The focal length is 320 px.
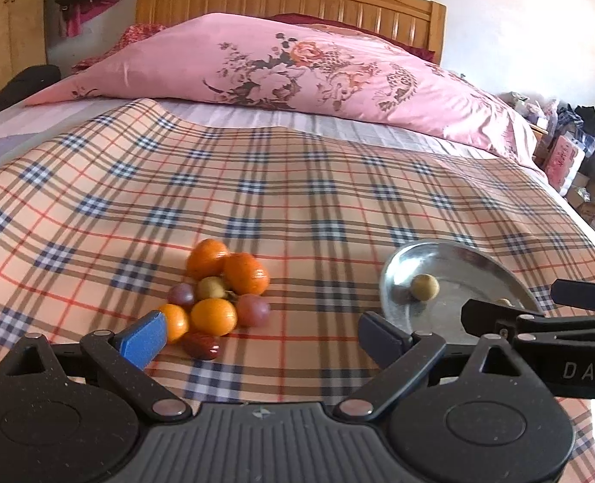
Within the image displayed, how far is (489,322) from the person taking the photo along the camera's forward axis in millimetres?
146

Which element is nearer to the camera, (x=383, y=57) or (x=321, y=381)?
(x=321, y=381)

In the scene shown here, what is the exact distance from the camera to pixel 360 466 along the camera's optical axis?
45 mm

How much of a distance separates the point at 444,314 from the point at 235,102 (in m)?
0.71

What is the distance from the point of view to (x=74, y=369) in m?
0.08

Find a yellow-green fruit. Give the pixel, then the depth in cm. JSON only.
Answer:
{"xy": [211, 288], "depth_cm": 26.6}

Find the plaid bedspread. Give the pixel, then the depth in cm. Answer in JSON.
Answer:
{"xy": [282, 198], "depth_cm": 43.5}

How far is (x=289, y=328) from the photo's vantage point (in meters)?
0.27

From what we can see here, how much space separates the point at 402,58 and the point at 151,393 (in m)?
1.31

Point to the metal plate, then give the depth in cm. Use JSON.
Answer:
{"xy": [402, 267], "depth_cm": 32.2}

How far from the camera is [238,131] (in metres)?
0.61

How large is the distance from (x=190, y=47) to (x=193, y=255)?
67.6cm

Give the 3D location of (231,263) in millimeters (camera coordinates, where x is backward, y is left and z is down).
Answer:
(-276, 58, 19)

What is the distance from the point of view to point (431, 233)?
40.6 centimetres

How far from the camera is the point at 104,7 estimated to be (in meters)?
1.42

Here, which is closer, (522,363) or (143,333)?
(522,363)

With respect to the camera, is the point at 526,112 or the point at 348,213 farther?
the point at 526,112

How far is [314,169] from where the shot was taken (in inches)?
19.66

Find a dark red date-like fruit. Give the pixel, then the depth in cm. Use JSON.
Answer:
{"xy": [201, 346], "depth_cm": 22.9}

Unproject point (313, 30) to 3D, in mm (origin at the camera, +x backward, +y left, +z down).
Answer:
(-888, -70, -693)

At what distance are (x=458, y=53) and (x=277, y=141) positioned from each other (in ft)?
6.49
